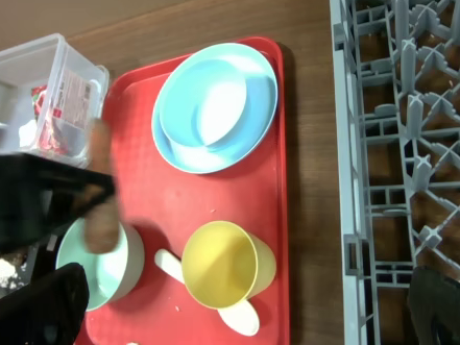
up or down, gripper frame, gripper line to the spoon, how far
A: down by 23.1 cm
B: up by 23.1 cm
A: down by 23.1 cm
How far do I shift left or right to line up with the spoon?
left by 0.6 cm
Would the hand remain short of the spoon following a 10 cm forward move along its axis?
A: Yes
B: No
A: Yes
